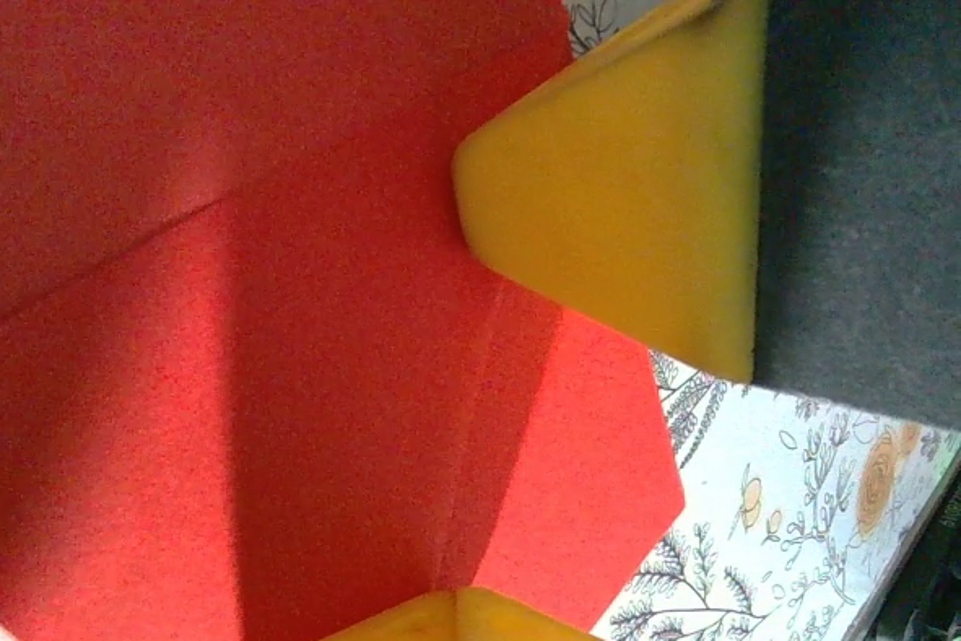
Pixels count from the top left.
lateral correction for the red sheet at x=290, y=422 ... left
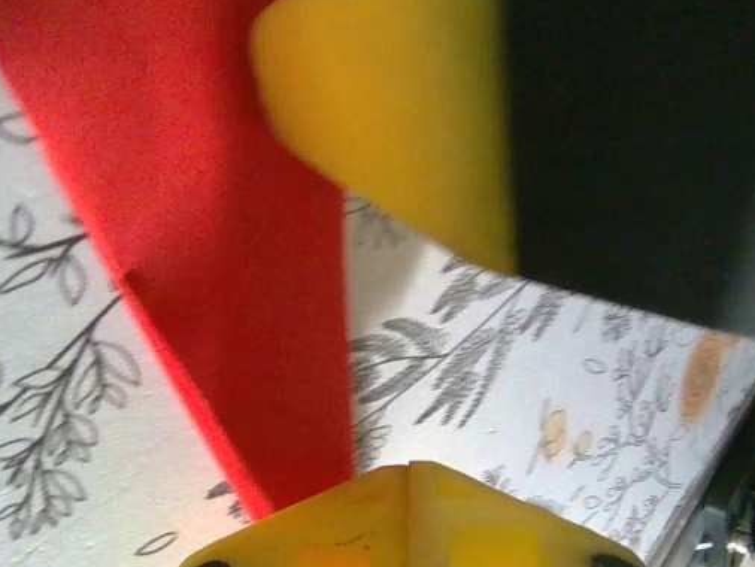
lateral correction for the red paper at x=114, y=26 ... left
